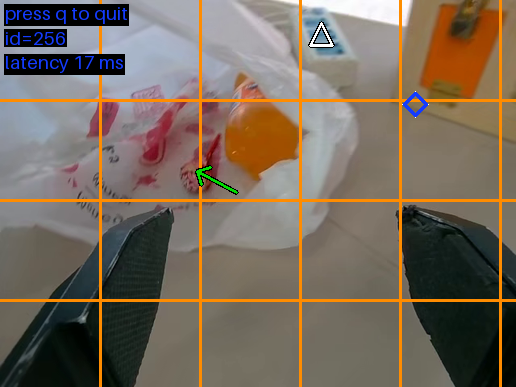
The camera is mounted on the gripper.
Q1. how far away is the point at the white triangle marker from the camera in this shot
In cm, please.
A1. approximately 38.3 cm

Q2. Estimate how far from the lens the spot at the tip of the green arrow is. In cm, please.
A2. approximately 23.7 cm

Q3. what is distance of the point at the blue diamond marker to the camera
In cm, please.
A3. approximately 32.2 cm

